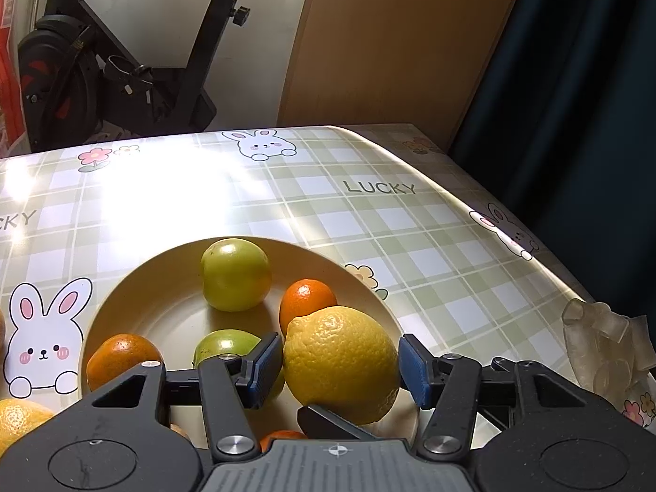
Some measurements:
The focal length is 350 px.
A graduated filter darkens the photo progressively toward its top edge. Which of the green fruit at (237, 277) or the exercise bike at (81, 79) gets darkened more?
the exercise bike
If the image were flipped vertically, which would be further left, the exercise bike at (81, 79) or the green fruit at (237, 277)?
the exercise bike
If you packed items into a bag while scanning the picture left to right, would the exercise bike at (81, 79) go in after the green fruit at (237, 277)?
no
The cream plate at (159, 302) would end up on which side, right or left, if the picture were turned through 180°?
right
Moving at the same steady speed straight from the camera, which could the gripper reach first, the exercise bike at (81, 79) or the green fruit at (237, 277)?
the green fruit
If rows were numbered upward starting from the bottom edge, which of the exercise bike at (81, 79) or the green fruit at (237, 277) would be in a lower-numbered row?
the green fruit
